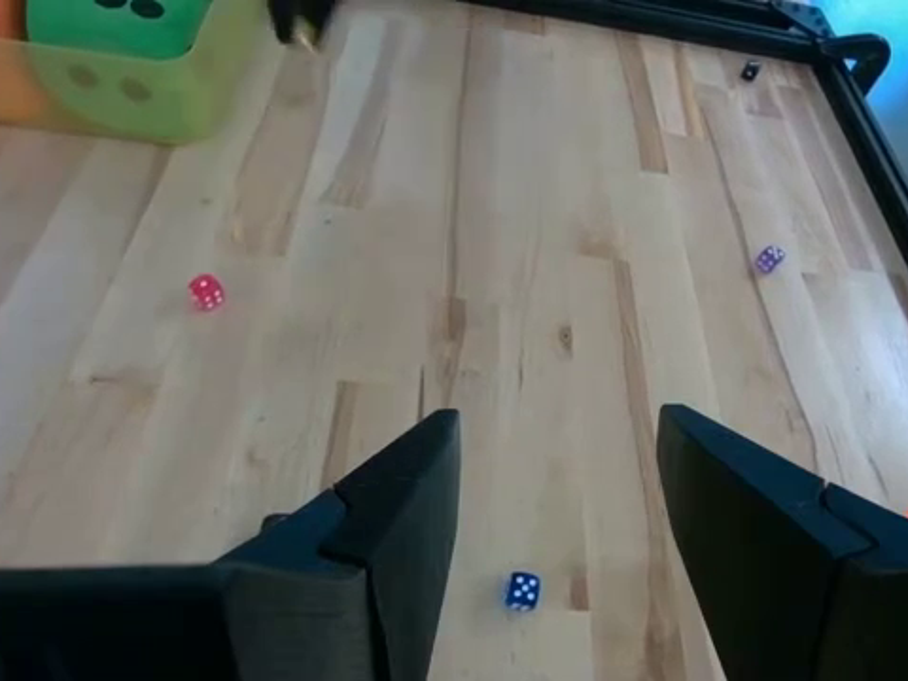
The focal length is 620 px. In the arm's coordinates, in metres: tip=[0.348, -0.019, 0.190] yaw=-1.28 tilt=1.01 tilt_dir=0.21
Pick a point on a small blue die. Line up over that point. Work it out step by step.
Small blue die: pixel (523, 593)
Where the gripper would land: (474, 650)
Gap right in the image ~ 0.020 m
Gap up in the image ~ 0.022 m
Image right, in the arm's axes = (cos(yaw), sin(yaw)) = (cos(-1.28), sin(-1.28)) = (0.287, -0.958)
Image up, in the arm's axes = (-sin(yaw), cos(yaw)) = (0.958, 0.287)
Move = gap right * image right + gap up * image up = 0.020 * (0.287, -0.958) + 0.022 * (0.958, 0.287) = (0.027, -0.013) m
Target = tip + move = (0.348, -0.019) + (0.027, -0.013) = (0.375, -0.032) m
Length of the move = sqrt(0.027**2 + (-0.013)**2) = 0.030 m
Lined up before the move (within 0.02 m)? 0.030 >= 0.02, so no
